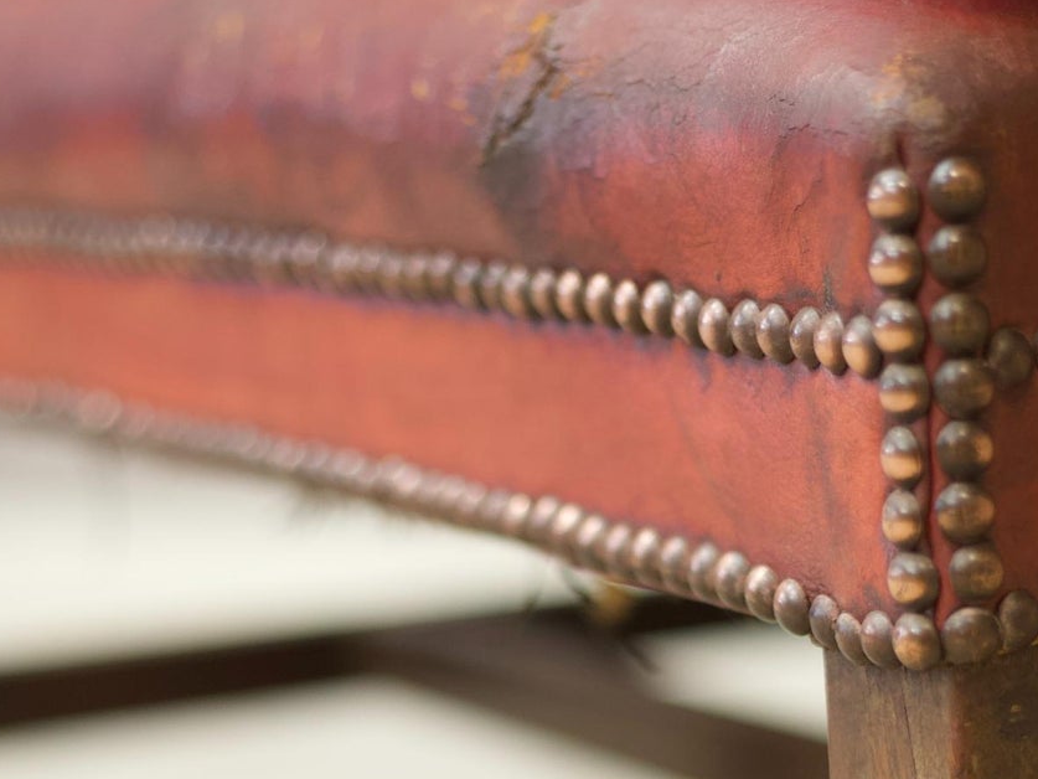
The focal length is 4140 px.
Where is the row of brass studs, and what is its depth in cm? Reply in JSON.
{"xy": [953, 419], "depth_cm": 75.9}
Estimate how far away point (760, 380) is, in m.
0.805
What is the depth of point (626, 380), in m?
0.854
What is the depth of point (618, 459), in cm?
86.6
